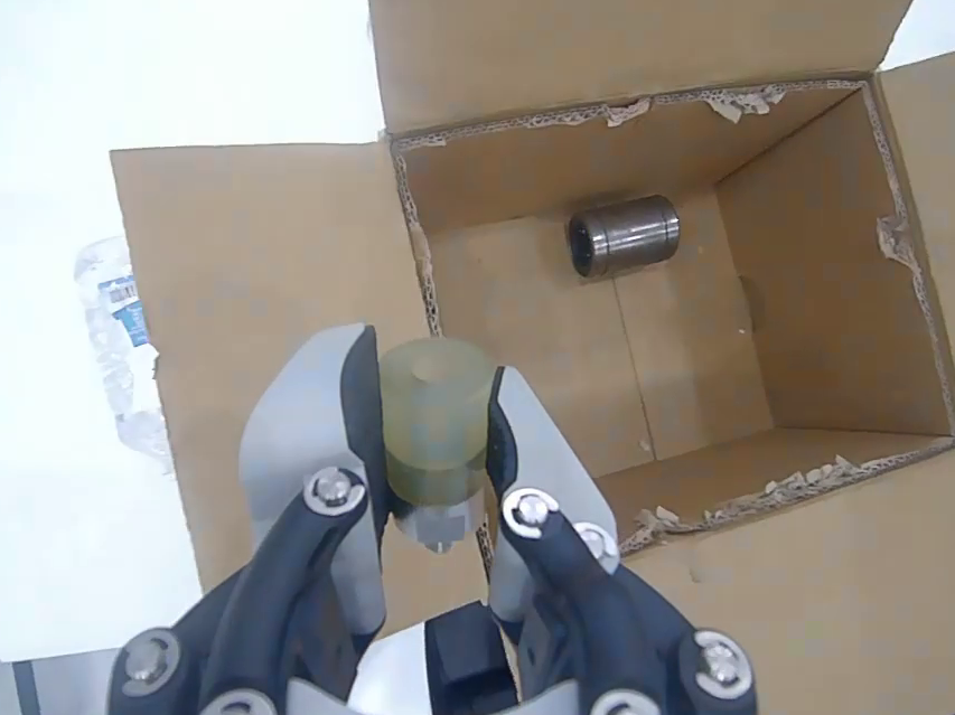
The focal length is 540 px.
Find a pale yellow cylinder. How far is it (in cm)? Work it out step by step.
Pixel: (438, 438)
Edges: (425, 507), (439, 338)
Size in the image = √((439 − 425)² + (507 − 338)²) = 170 px
True size ≈ 3.7 cm
Distance = focal length × true size / size in the image = 540 × 3.7 / 170 = 11.8 cm
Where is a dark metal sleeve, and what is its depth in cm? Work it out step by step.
Pixel: (621, 243)
Edges: (568, 250), (679, 223)
Size in the image = √((679 − 568)² + (250 − 223)²) = 114 px
True size ≈ 8.3 cm
Distance = focal length × true size / size in the image = 540 × 8.3 / 114 = 39.3 cm
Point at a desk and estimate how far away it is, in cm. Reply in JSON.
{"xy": [24, 77], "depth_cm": 38.9}
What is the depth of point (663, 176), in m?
0.402
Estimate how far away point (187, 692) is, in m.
0.068
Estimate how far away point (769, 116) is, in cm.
32.2
